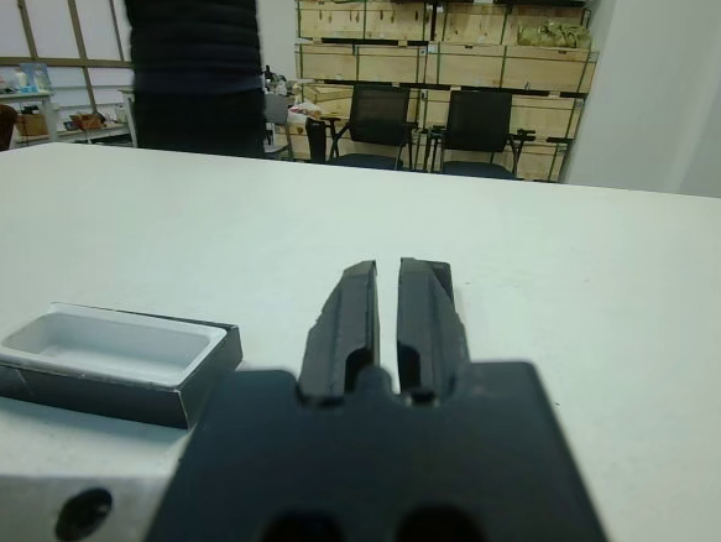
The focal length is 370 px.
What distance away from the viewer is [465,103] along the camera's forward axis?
235.7 centimetres

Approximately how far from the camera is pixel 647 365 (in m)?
0.201

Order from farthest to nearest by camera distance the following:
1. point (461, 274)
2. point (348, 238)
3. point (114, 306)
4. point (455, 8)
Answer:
1. point (455, 8)
2. point (348, 238)
3. point (461, 274)
4. point (114, 306)

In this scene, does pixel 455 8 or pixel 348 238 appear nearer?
pixel 348 238

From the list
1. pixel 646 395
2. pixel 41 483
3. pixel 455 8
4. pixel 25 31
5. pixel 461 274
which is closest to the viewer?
pixel 41 483

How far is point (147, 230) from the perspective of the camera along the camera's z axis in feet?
1.230

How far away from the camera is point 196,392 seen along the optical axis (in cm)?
16.0

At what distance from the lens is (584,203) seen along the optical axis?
0.512 m

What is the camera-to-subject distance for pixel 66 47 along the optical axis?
12.803 ft

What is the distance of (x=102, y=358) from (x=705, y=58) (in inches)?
121.15

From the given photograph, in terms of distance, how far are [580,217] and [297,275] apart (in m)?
0.375

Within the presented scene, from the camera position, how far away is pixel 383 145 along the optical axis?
8.506 feet

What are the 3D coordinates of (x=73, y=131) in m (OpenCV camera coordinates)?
(-2.244, -1.089, 3.032)

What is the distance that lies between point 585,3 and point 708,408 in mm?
3103

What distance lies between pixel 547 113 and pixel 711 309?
2.586 meters

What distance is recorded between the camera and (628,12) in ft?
6.696

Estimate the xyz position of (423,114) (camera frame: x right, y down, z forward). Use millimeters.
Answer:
(451, -1114, 2627)

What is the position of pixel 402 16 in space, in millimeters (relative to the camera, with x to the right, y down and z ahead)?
(289, -1733, 2540)

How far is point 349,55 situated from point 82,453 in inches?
119.82

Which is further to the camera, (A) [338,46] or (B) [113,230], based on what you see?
(A) [338,46]

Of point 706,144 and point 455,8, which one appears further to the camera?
point 455,8

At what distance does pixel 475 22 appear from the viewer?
248.5cm

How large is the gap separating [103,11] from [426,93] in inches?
152.62
